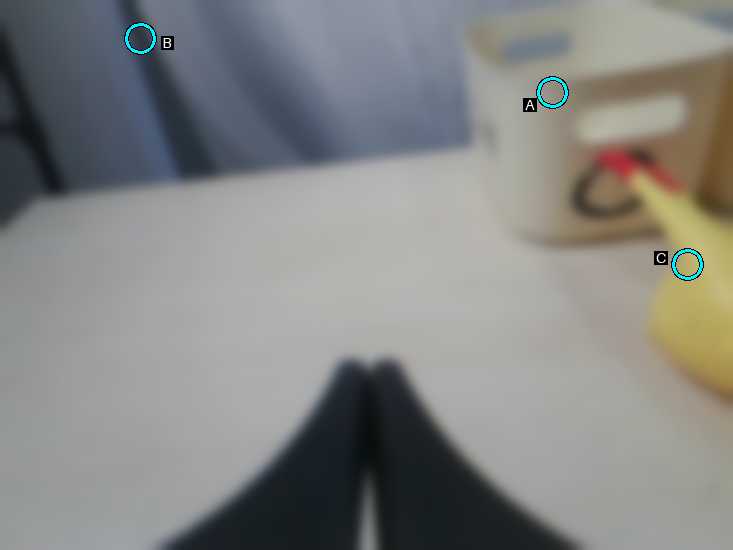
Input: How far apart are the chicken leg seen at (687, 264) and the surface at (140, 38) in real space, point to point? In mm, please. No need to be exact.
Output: 857 mm
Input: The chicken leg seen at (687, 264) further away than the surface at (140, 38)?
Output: Nope
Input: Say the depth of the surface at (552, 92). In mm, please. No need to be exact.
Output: 393 mm
